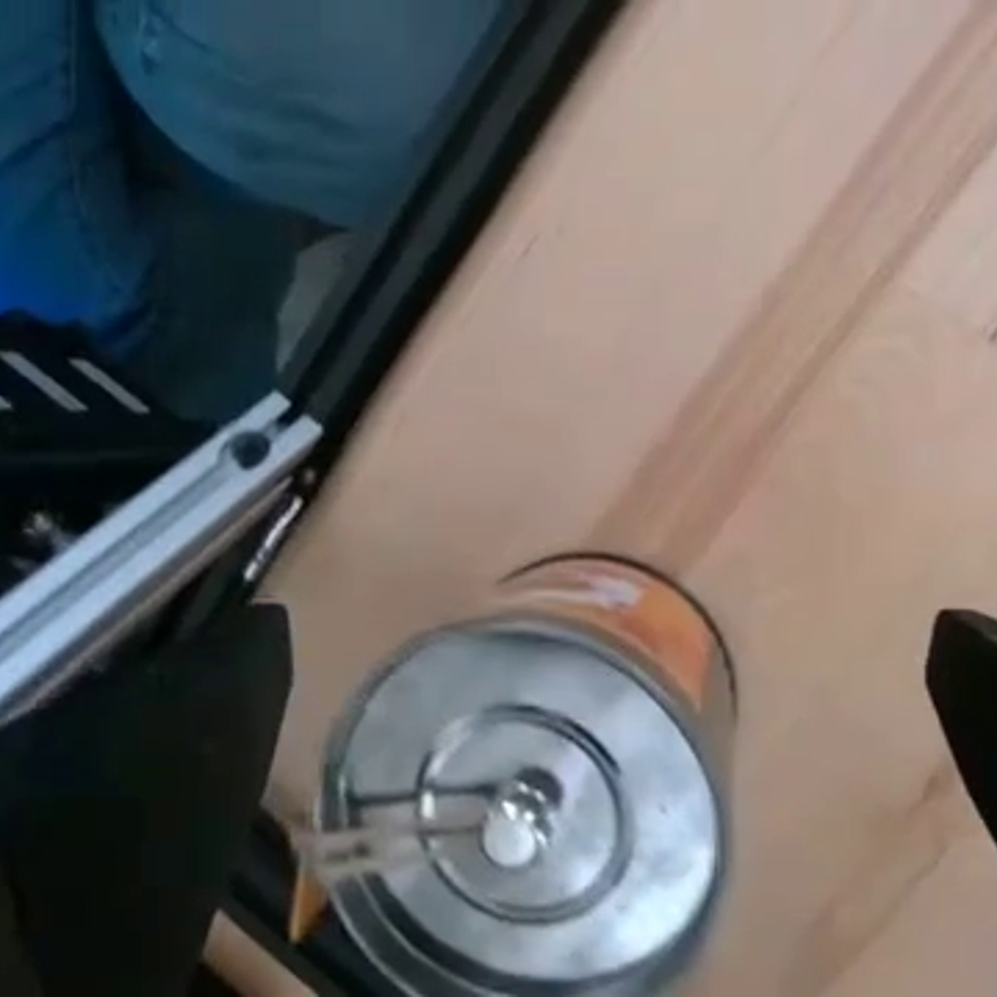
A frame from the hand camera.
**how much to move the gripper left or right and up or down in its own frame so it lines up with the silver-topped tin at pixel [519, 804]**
1.4 cm to the left and 5.3 cm down.

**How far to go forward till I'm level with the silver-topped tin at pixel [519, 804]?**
3.6 cm.

